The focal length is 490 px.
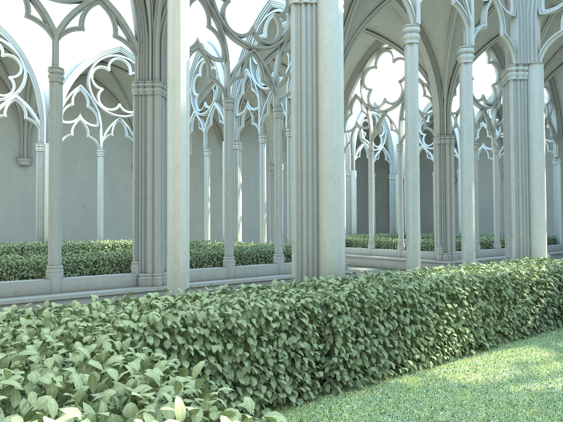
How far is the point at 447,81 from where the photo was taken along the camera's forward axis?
1434cm

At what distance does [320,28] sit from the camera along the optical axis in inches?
203

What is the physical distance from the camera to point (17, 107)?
18.7 meters

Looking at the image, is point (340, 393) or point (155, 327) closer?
point (155, 327)

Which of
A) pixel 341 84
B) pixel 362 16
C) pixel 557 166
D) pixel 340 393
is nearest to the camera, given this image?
pixel 340 393

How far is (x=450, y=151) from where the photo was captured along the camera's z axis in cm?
1447

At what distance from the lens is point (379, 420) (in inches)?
136

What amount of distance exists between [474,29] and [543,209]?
10.1 feet

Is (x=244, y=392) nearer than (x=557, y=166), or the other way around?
(x=244, y=392)

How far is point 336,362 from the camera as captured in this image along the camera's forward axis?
387 cm

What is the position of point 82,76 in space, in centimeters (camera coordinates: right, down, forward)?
(-836, -566, 2044)

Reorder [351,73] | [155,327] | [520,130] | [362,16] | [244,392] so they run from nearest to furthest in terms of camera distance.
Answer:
[155,327] < [244,392] < [520,130] < [362,16] < [351,73]

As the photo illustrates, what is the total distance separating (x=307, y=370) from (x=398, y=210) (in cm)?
1269

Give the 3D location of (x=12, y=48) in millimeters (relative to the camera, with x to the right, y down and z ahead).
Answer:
(-8363, -5076, 15183)

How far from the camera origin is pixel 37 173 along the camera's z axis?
51.1ft

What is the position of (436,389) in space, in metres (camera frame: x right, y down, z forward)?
(1.29, 1.49, 4.06)

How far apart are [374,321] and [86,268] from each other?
249 inches

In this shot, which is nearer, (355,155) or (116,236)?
(116,236)

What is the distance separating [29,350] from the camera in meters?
2.10

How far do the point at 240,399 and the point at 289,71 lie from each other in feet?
35.9

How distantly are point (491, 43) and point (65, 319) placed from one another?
1505 cm

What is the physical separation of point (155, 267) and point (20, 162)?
13.2 metres

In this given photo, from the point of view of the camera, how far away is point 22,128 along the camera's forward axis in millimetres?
18960
